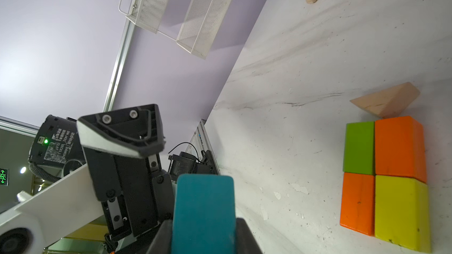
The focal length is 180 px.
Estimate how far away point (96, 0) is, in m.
0.58
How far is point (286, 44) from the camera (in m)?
0.44
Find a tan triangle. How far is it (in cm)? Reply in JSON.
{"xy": [386, 103], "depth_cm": 20.7}
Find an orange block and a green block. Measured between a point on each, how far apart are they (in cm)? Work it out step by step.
Orange block: pixel (400, 160), depth ~ 18.2 cm
Green block: pixel (359, 139), depth ~ 22.0 cm
Difference in the image plane ~ 2.0 cm
Depth difference = 22.0 - 18.2 = 3.8 cm
Distance = sqrt(difference in the image plane**2 + depth difference**2) = sqrt(2.0**2 + 3.8**2) = 4.3 cm
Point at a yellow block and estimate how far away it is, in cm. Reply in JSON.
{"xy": [402, 214], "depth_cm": 17.0}
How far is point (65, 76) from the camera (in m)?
0.66
